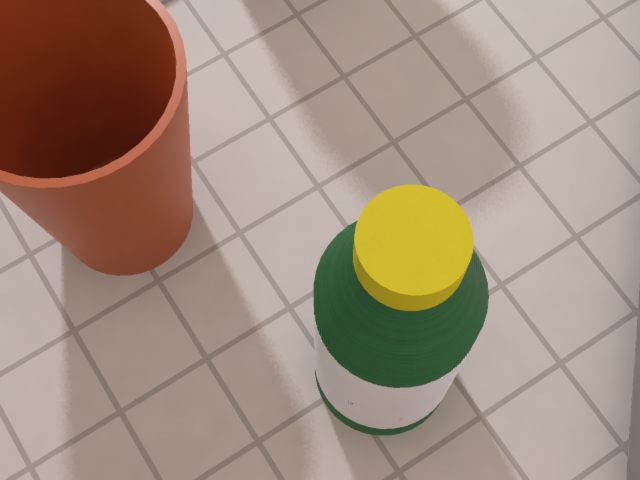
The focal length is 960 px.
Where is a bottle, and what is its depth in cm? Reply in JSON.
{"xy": [396, 310], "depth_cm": 25.2}
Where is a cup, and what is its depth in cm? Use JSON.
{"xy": [88, 119], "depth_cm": 37.0}
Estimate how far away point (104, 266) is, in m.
0.369
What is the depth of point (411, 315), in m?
0.253
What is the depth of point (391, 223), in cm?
24.3
